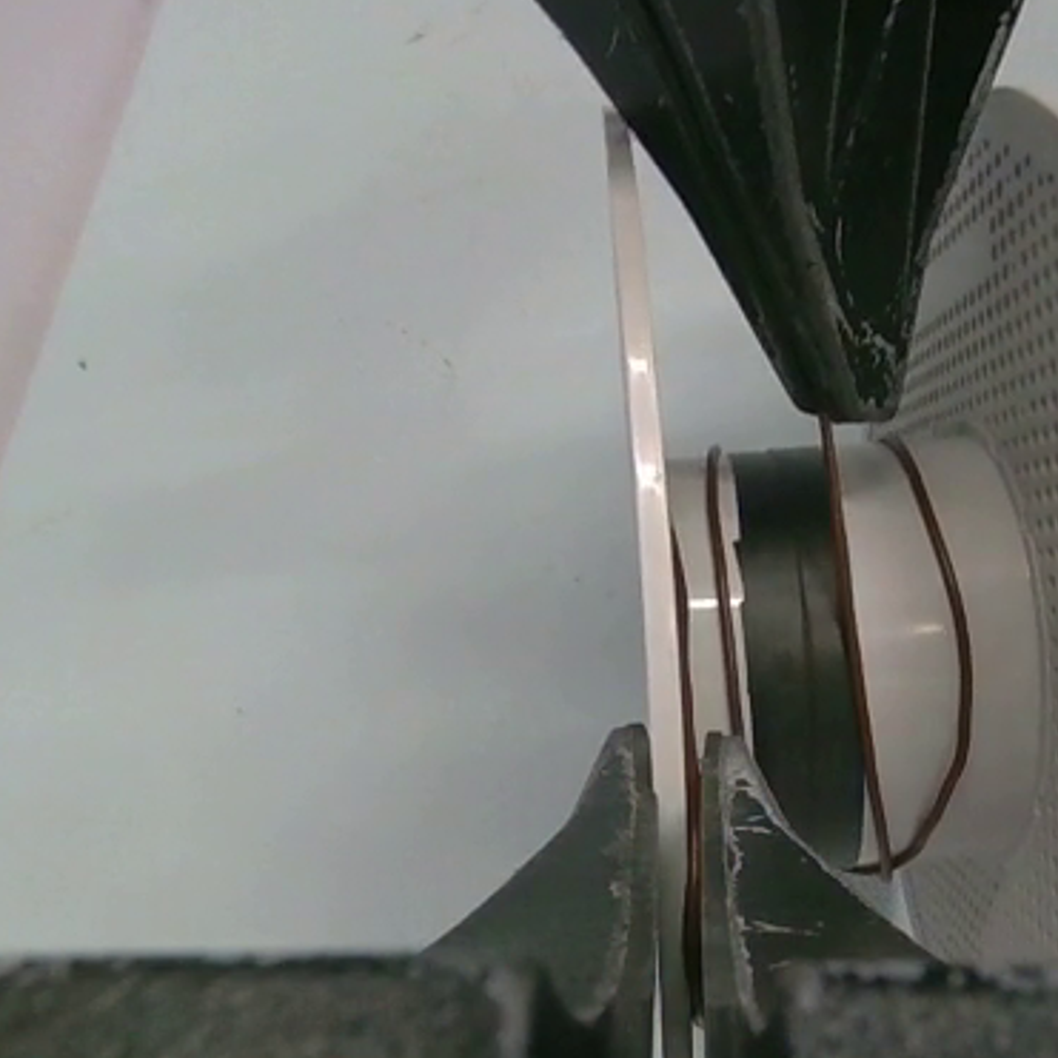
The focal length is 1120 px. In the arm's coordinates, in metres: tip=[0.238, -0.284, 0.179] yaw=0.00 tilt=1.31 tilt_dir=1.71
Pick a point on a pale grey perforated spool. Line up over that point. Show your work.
Pale grey perforated spool: at (1056, 352)
Spot straight below the gripper: (826, 821)
Gap right in the picture: about 0.051 m
Gap up in the picture: about 0.068 m
Picture right, in the arm's axes = (cos(yaw), sin(yaw)) = (cos(0.00), sin(0.00)) = (1.000, 0.000)
Picture up, in the arm's axes = (-sin(yaw), cos(yaw)) = (0.000, 1.000)
Move = gap right * picture right + gap up * picture up = 0.051 * (1.000, 0.000) + 0.068 * (0.000, 1.000) = (0.051, 0.068) m
Target = tip + move = (0.238, -0.284) + (0.051, 0.068) = (0.289, -0.216) m
Distance to move = sqrt(0.051^2 + 0.068^2) = 0.085 m
Already lined up (within 0.02 m)? 0.085 >= 0.02, so no
